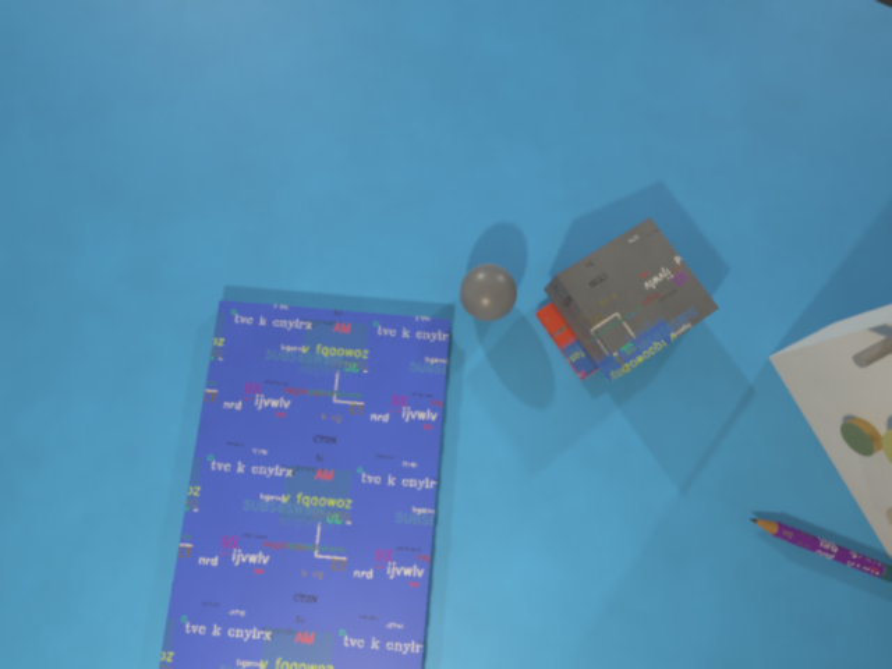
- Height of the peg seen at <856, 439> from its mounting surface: 0.7 centimeters
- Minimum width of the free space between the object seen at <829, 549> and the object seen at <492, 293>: 21.1 centimeters
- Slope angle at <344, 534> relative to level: 0°
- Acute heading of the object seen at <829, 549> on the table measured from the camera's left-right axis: 21°
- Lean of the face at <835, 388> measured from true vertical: 0°
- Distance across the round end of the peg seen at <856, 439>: 2.3 centimeters
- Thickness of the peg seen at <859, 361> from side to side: 0.8 centimeters
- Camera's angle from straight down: 12°
